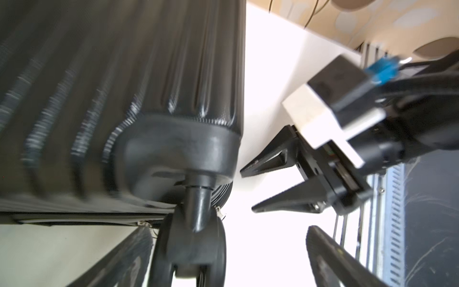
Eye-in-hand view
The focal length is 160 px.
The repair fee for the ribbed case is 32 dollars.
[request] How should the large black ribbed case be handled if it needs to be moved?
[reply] Grip it firmly and move it slowly so that it doesn't tip or knock into anything nearby.
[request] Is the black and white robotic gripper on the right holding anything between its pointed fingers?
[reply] No, its pointed fingers are open with nothing between them.
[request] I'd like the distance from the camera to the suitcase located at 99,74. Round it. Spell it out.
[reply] Ten centimetres
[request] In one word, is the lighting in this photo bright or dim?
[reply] Bright
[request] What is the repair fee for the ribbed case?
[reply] 32 dollars
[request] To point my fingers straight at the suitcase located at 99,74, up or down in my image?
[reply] Up
